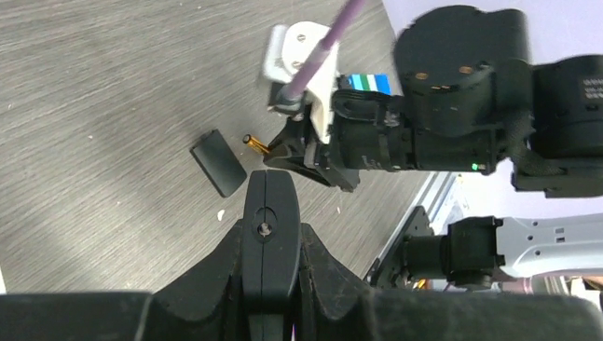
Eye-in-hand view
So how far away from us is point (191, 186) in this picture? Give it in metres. Approximately 0.350 metres.
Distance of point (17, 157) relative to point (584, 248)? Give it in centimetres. ~52.3 centimetres
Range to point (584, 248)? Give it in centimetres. It's roughly 43.4 centimetres from the lens.
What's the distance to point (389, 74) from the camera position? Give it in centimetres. Close to 68.4 centimetres.
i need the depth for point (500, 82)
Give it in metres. 0.226 metres or so.
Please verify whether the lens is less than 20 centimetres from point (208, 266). Yes
